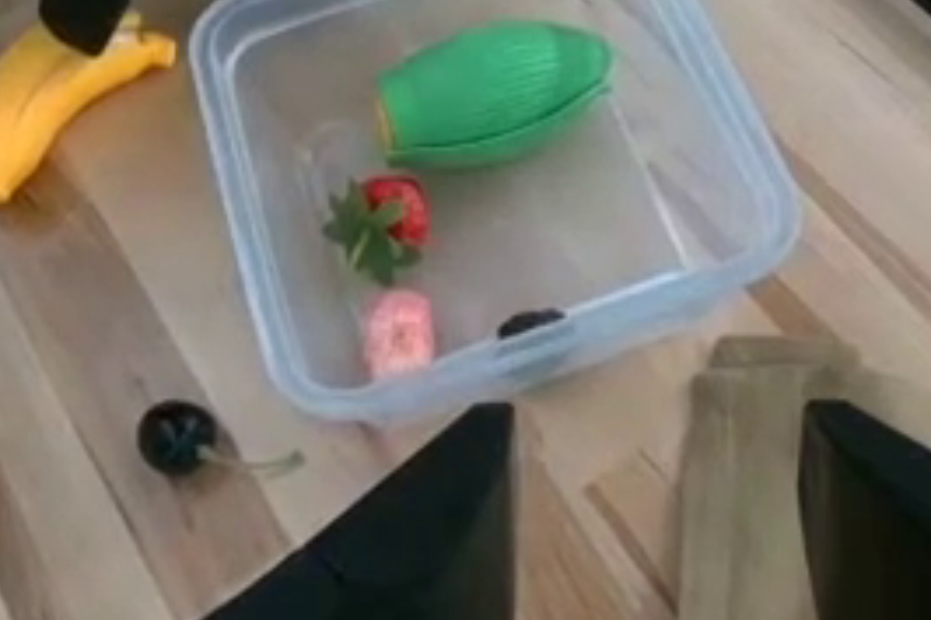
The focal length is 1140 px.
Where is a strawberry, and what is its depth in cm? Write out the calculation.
Position in the image: (383, 222)
Edges: (347, 258), (418, 186)
Apparent size = √((418 − 347)² + (258 − 186)²) = 101 px
True size ≈ 3.7 cm
Distance = focal length × true size ÷ apparent size = 1140 × 3.7 ÷ 101 = 41.8 cm
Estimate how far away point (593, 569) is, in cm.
36.6
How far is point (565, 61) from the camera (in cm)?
41.6
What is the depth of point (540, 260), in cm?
41.8
